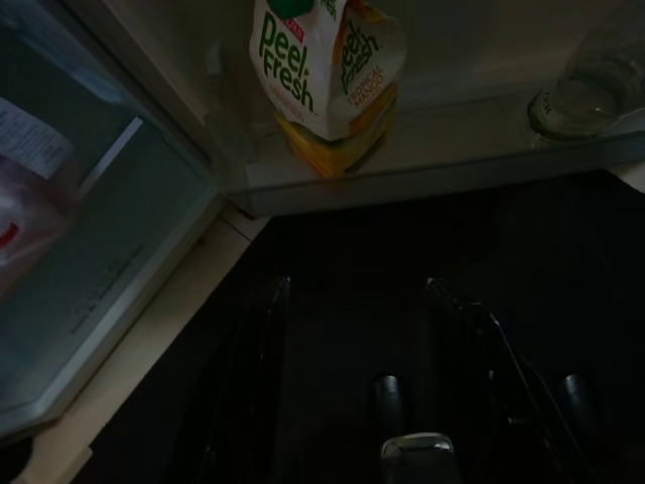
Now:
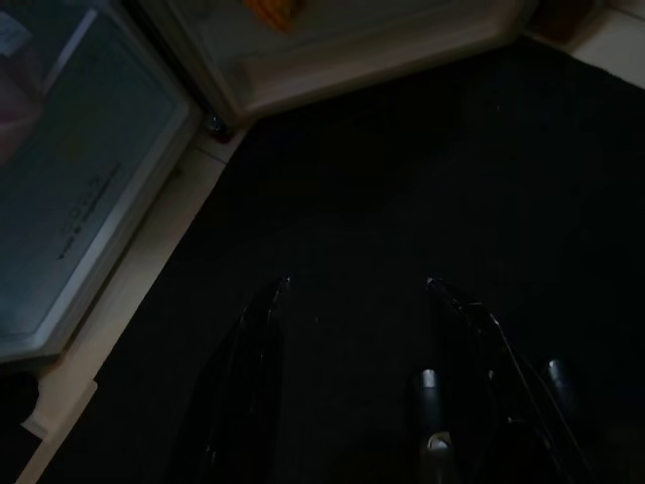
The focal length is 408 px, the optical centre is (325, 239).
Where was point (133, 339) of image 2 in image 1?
[134, 408]
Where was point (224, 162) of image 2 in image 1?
[249, 240]
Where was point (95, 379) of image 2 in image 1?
[91, 445]
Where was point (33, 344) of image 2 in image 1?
[34, 412]
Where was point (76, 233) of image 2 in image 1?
[91, 308]
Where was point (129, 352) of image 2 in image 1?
[128, 421]
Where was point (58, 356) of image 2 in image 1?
[58, 418]
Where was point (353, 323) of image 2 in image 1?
[357, 429]
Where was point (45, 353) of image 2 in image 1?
[45, 419]
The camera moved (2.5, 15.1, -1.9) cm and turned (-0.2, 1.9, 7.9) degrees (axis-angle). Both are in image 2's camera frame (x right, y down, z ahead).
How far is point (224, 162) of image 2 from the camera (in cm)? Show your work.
In image 1: (249, 240)
Lens distortion: small
Corrected for the turn = (249, 240) rotated by (0.2, -1.9, -7.9) degrees = (236, 250)
Disparity in y = 250 - 162 = 88 px
Pixels from centre = 250 - 239 = 11 px
Depth = (focal length * move down - pixels from centre * move ahead) / disparity = (408 * 15.1 - 11 * (-1.9)) / 88 = (6160.8 - (-20.9)) / 88 = 6181.7 / 88 = 70.2 cm
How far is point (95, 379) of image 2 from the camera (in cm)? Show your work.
In image 1: (91, 445)
Lens distortion: small
Corrected for the turn = (91, 445) rotated by (0.2, -1.9, -7.9) degrees = (104, 479)
Disparity in y = 479 - 379 = 100 px
Pixels from centre = 479 - 239 = 240 px
Depth = (focal length * move down - pixels from centre * move ahead) / disparity = (408 * 15.1 - 240 * (-1.9)) / 100 = (6160.8 - (-456)) / 100 = 6616.8 / 100 = 66.2 cm
